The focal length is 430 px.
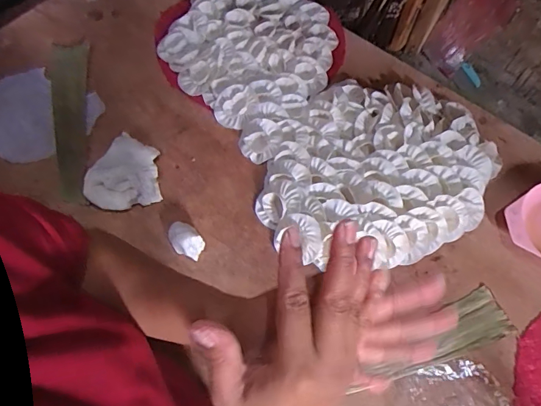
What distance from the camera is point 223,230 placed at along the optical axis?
63.3cm

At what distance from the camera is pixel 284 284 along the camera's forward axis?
0.26 meters

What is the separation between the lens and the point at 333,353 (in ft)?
0.82

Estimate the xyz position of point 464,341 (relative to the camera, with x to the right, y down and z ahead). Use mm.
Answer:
(263, 188, 580)

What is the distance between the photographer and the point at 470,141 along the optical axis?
0.70 metres

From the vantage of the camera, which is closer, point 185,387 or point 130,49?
point 185,387

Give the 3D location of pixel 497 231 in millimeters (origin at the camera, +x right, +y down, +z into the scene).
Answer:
(347, 43, 655)

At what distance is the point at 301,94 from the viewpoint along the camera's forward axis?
29.17 inches

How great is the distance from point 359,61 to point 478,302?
0.47m

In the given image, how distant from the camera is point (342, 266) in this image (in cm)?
24.8

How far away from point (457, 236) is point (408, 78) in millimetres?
316

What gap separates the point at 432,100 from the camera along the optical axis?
0.73 m

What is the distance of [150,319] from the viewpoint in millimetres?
362

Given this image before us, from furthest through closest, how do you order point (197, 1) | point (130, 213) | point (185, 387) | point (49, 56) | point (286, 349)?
point (197, 1)
point (49, 56)
point (130, 213)
point (185, 387)
point (286, 349)

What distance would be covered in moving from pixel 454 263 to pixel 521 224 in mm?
116

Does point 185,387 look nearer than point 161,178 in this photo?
Yes

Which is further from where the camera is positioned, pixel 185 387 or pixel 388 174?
pixel 388 174

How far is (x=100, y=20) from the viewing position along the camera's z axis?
78.2 centimetres

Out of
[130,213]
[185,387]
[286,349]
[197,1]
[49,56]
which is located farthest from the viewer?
[197,1]

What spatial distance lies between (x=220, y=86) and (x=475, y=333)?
547mm

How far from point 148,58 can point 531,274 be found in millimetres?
707

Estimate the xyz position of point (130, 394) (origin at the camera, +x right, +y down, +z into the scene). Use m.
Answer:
(-0.103, 0.140, 0.315)

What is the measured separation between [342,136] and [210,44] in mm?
293
